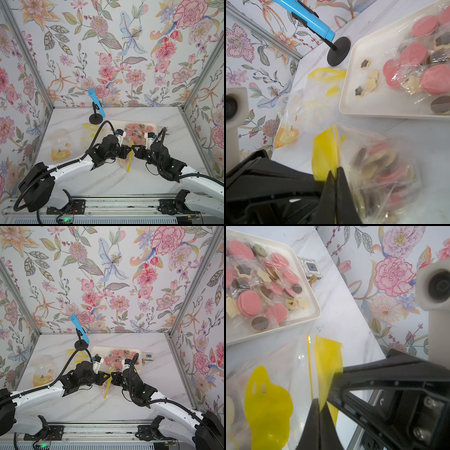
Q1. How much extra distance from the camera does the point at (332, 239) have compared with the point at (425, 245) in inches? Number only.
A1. 5.5

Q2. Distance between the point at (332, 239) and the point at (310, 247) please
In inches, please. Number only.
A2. 8.3

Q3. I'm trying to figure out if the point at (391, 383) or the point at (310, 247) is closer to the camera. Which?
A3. point at (391, 383)

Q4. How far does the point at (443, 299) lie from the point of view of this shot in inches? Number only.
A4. 3.7

